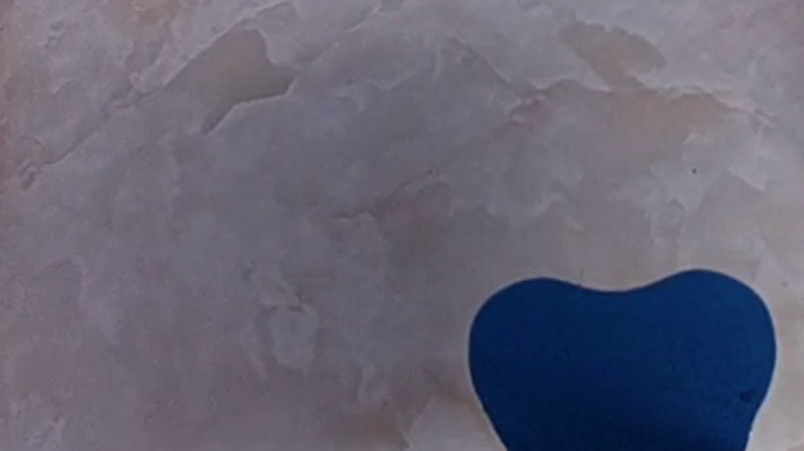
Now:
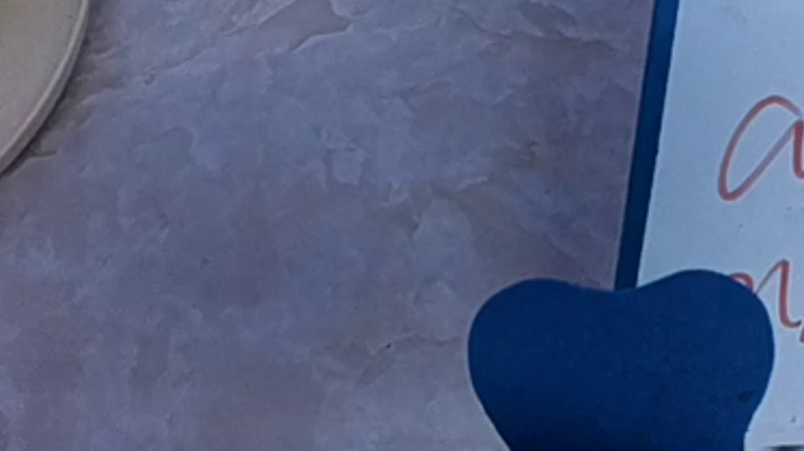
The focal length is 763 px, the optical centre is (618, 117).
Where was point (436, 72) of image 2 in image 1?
[428, 165]
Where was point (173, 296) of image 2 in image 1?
out of view
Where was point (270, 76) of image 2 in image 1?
[178, 177]
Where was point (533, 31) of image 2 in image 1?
[589, 80]
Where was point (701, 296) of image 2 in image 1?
on the gripper
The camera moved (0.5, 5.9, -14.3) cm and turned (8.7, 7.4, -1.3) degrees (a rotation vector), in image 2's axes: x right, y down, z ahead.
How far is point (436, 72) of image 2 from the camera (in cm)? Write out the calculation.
In image 1: (428, 165)
Lens distortion: small
With the camera's turn undone = (428, 165) rotated by (-8.7, -7.4, 1.3) degrees = (311, 282)
Shift in y = 282 - 72 = 210 px
Pixels from centre = 282 - 117 = 165 px
Depth = (focal length * move down - pixels from centre * move ahead) / shift = (763 * 5.9 - 165 * (-14.3)) / 210 = (4501.7 - (-2359.5)) / 210 = 6861.2 / 210 = 32.7 cm
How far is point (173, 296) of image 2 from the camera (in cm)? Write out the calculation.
In image 1: out of view, so can't triangulate
Depth ~ 25.8 cm
